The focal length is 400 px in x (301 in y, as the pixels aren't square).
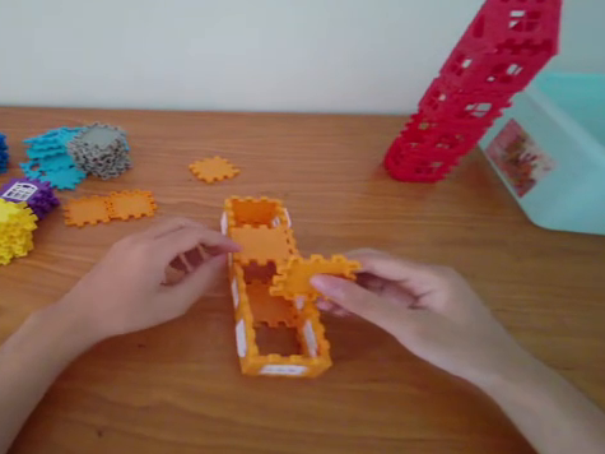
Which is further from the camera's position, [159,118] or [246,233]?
[159,118]

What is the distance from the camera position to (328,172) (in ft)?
1.75

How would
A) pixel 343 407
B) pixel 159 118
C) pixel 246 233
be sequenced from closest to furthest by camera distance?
1. pixel 343 407
2. pixel 246 233
3. pixel 159 118

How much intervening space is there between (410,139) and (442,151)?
0.04 m

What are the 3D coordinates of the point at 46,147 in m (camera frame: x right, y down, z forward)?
(-0.323, -0.134, 0.438)

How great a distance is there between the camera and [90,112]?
22.08 inches

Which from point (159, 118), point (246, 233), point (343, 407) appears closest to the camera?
point (343, 407)

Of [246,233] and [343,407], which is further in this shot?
[246,233]

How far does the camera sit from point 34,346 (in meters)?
0.22

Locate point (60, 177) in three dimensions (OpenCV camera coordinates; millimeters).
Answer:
(-287, -77, 423)

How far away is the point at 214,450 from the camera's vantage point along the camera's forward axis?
0.907ft

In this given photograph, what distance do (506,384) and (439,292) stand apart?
0.07 meters

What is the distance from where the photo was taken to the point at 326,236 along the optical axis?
446 mm

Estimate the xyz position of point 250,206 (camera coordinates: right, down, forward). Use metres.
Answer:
(-0.047, -0.025, 0.388)

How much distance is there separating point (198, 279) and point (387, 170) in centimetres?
33.9

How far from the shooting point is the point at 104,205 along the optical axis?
0.41 meters

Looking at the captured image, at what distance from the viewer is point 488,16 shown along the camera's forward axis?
0.40m

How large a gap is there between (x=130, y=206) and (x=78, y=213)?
0.198 ft

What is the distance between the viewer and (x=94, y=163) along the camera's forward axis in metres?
0.41

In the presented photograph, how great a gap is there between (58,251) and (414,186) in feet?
1.39

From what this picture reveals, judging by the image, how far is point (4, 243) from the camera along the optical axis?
0.30 meters

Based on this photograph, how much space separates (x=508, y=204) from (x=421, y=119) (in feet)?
0.52
